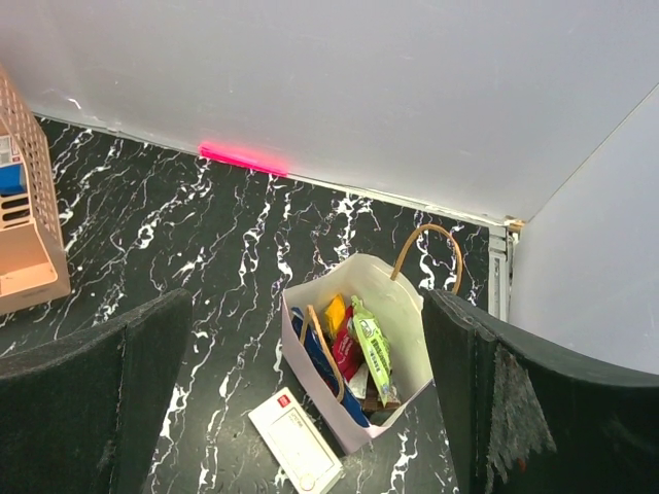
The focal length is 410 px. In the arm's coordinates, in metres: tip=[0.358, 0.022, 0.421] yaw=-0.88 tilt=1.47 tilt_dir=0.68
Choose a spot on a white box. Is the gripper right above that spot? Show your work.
White box: at (297, 440)
Going straight down, the gripper lands at: (285, 446)
Error right in the picture ≈ 0.013 m
Error up in the picture ≈ 0.006 m
Picture right, in the arm's axes = (cos(yaw), sin(yaw)) = (cos(-0.88), sin(-0.88)) = (0.637, -0.771)
Picture up, in the arm's axes = (-sin(yaw), cos(yaw)) = (0.771, 0.637)
Move = error right × picture right + error up × picture up = 0.013 × (0.637, -0.771) + 0.006 × (0.771, 0.637) = (0.013, -0.006) m
Goal = tip + move = (0.358, 0.022) + (0.013, -0.006) = (0.371, 0.016) m
Distance to move = √(0.013² + (-0.006)²) = 0.014 m
Lined up (within 0.02 m)? 0.014 < 0.02, so yes
